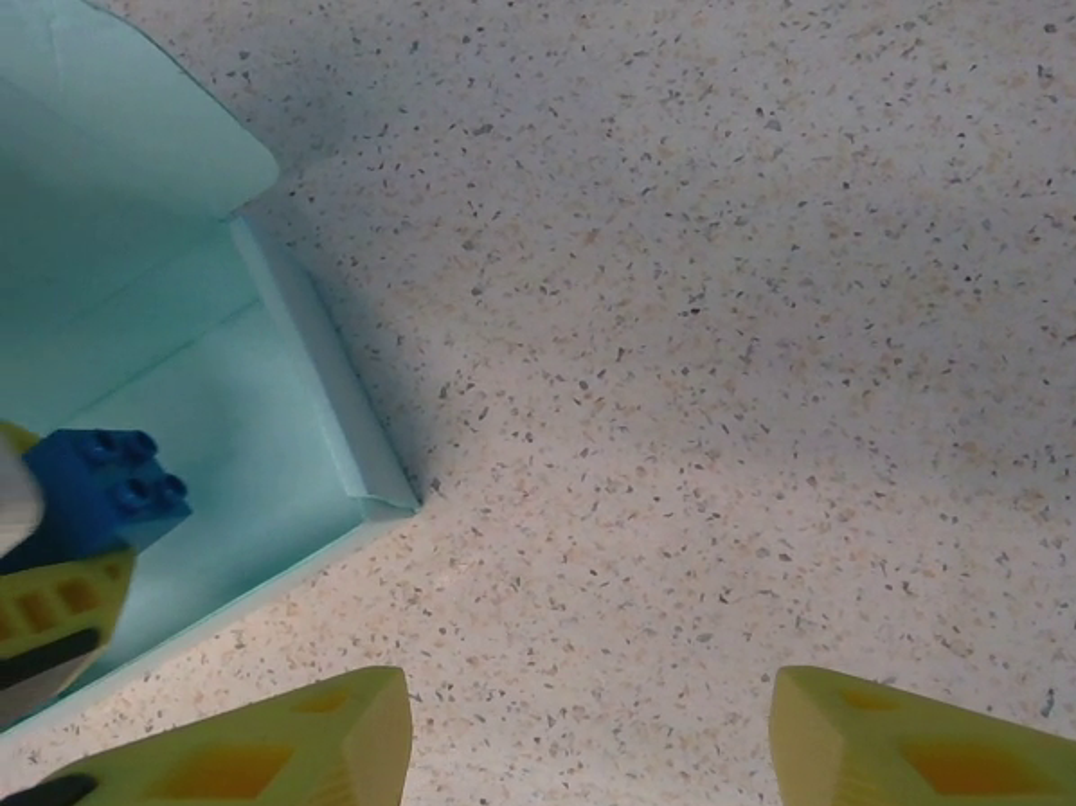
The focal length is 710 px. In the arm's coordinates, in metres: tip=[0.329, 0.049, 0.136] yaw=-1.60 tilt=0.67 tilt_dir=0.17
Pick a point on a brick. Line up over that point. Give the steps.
Brick: pixel (105, 483)
Spot straight below the gripper: (652, 630)
Error right in the picture ≈ -0.142 m
Error up in the picture ≈ 0.042 m
Picture right, in the arm's axes = (cos(yaw), sin(yaw)) = (cos(-1.60), sin(-1.60)) = (-0.029, -1.000)
Picture up, in the arm's axes = (-sin(yaw), cos(yaw)) = (1.000, -0.029)
Move = error right * picture right + error up * picture up = -0.142 * (-0.029, -1.000) + 0.042 * (1.000, -0.029) = (0.046, 0.141) m
Goal = tip + move = (0.329, 0.049) + (0.046, 0.141) = (0.375, 0.190) m
Length of the move = sqrt(0.046^2 + 0.141^2) = 0.148 m
Already lined up (within 0.02 m)? 0.148 >= 0.02, so no
